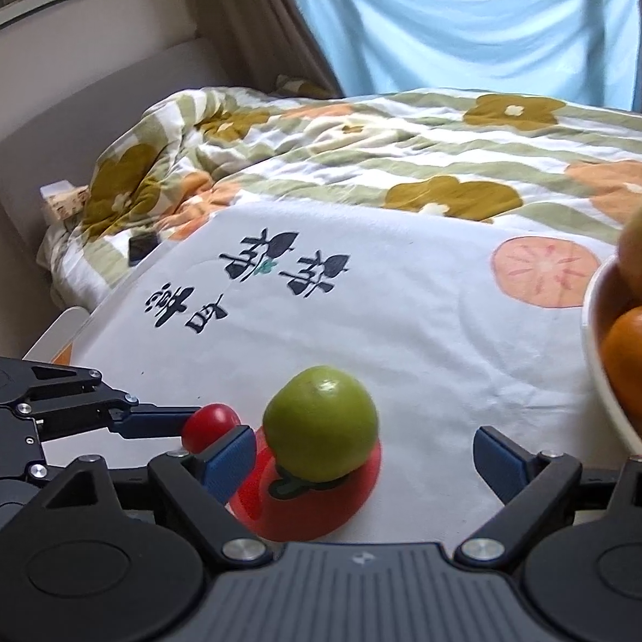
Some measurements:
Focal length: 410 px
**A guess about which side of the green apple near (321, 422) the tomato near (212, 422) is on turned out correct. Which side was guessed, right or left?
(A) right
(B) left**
(B) left

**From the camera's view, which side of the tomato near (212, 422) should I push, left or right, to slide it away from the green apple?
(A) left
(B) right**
(B) right

